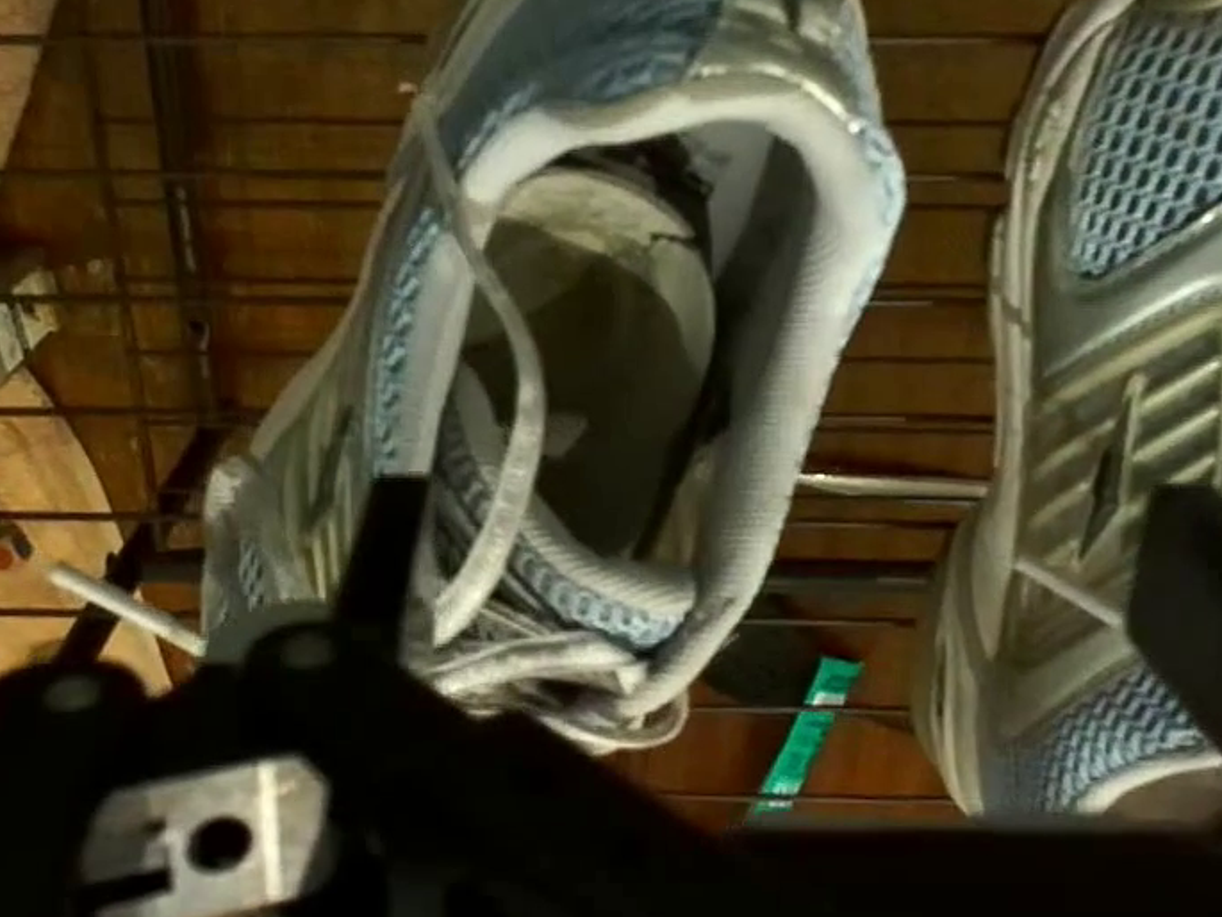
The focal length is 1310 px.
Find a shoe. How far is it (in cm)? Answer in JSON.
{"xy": [573, 363], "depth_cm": 25.1}
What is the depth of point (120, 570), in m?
0.539
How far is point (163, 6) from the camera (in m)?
0.585
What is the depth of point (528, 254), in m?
0.243
